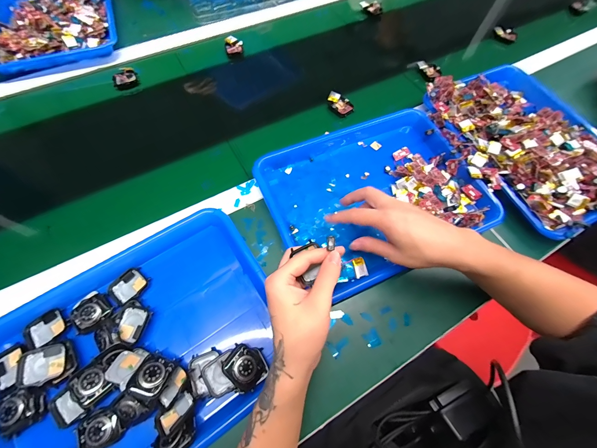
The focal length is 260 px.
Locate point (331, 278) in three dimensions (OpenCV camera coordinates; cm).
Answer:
(3.2, 5.3, 25.2)

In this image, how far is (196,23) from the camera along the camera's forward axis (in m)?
0.592

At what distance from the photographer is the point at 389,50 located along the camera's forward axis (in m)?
1.169

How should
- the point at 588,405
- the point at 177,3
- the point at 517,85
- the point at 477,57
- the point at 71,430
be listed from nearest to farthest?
1. the point at 588,405
2. the point at 71,430
3. the point at 517,85
4. the point at 177,3
5. the point at 477,57

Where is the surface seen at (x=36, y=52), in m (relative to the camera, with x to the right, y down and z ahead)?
(-0.513, -0.336, 0.505)

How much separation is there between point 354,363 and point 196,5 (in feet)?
2.680

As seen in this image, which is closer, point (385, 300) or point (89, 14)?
point (385, 300)

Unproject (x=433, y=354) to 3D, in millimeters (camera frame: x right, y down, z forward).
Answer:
(254, 247, 484)

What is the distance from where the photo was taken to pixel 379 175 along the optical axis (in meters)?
0.434

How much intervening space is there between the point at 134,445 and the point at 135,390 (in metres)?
0.113

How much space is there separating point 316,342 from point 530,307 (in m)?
0.267

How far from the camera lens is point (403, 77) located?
579mm

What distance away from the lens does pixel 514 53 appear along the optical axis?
923 mm

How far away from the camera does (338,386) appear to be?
31.4cm

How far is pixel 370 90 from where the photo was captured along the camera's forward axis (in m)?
0.587

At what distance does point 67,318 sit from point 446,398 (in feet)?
1.654

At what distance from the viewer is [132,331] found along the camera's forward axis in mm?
315

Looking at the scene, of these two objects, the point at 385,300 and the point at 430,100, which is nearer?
the point at 385,300

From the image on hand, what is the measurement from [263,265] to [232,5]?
64.7 centimetres

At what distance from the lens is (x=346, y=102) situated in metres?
0.504

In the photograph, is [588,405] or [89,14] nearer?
[588,405]

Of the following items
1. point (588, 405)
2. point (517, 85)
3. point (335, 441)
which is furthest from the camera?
point (517, 85)

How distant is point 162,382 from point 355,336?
0.762 feet
